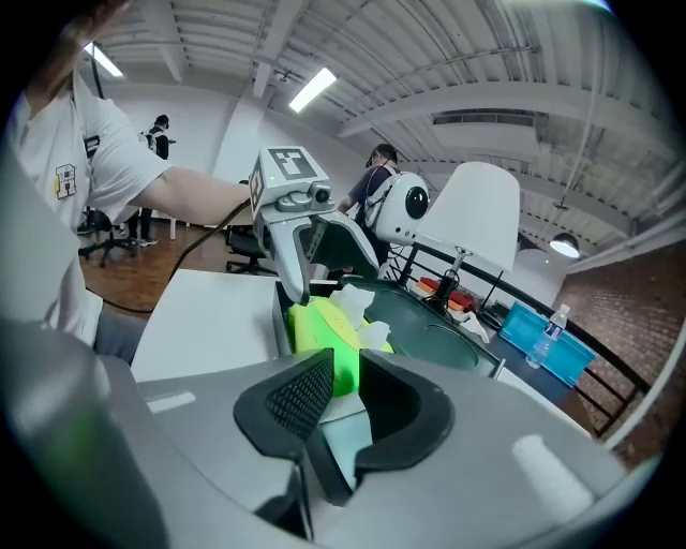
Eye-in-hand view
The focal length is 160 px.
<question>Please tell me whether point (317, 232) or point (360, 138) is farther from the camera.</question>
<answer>Point (360, 138).</answer>
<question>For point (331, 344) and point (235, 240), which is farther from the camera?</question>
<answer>Point (235, 240).</answer>
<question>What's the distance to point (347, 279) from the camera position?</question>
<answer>27.2 cm.</answer>
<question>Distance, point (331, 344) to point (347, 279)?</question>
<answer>15.2 cm.</answer>
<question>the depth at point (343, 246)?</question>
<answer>21.9 cm.</answer>
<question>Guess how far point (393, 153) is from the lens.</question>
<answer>97.0 cm.</answer>
